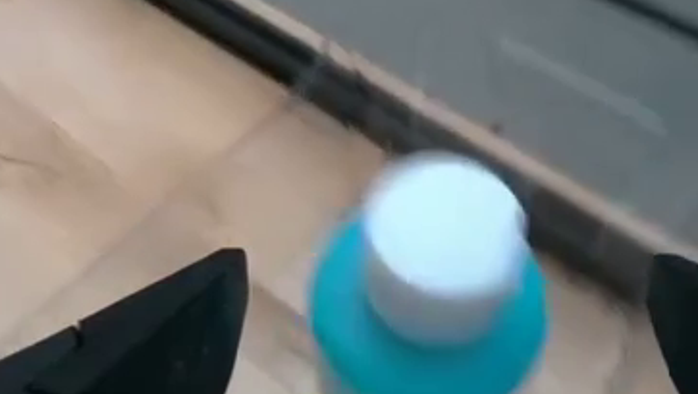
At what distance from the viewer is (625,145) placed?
4.698 feet

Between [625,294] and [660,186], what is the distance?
1235 millimetres

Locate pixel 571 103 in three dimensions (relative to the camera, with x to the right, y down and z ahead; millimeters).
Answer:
(552, -231, 1507)

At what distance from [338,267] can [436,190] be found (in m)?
0.03

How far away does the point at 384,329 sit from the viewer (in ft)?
0.39

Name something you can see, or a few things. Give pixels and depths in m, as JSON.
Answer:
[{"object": "white cap", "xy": [442, 225], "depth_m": 0.106}]

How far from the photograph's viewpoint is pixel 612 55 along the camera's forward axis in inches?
63.20

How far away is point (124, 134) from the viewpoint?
1.090ft

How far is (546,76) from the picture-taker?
155.8 centimetres

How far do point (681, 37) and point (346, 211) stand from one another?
5.524 ft

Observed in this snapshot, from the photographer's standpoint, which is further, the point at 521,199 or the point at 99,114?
the point at 99,114

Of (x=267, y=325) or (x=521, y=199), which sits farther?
(x=521, y=199)

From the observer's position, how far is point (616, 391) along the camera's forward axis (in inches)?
10.11

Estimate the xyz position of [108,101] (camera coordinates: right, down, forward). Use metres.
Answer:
(-0.129, -0.052, 0.345)

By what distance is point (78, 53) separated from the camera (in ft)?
1.20

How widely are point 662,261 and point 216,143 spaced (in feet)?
0.85

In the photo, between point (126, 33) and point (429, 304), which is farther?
point (126, 33)

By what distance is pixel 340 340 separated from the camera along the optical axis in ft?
0.40
